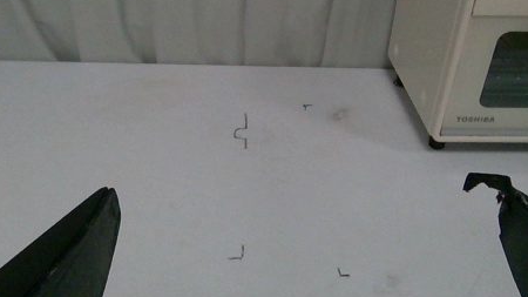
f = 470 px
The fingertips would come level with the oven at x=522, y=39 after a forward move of 0.339 m.
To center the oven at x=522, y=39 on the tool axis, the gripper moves 0.249 m to the right and 0.112 m down.
